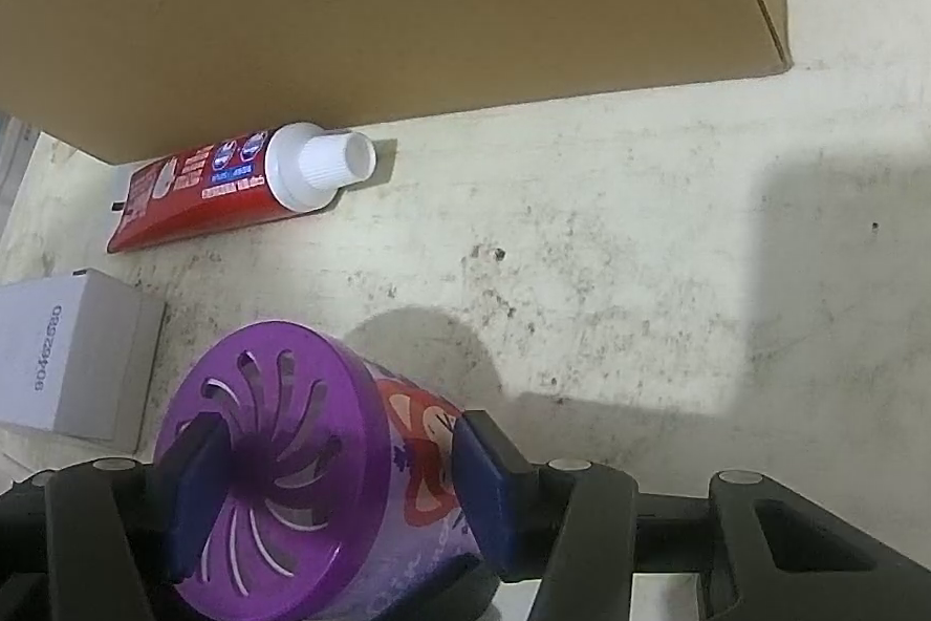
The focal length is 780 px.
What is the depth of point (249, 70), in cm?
23.2
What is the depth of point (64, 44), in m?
0.240
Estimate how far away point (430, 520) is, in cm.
13.6
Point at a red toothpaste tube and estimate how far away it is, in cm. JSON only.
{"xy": [274, 173], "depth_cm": 23.2}
